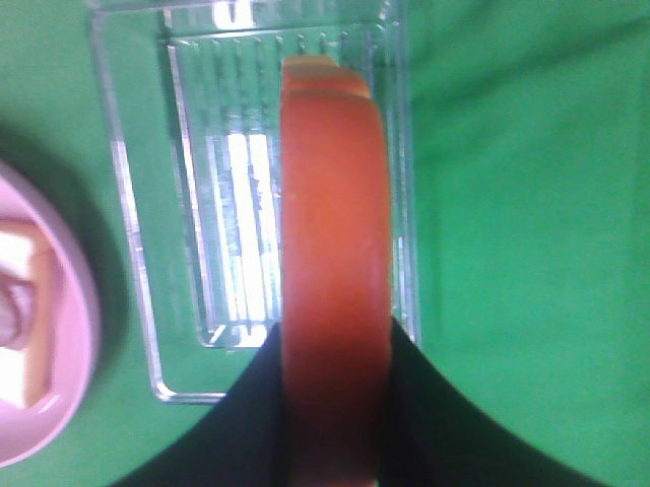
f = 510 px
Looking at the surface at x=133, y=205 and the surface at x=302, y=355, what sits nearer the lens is the surface at x=302, y=355.
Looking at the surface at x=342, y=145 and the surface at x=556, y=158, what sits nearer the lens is the surface at x=342, y=145.
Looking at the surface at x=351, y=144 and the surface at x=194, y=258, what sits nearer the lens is the surface at x=351, y=144.
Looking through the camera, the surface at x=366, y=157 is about 8.3 centimetres away.
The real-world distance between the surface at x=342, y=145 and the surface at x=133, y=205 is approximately 23.0 centimetres.
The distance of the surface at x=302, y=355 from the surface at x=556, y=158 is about 21.5 centimetres.
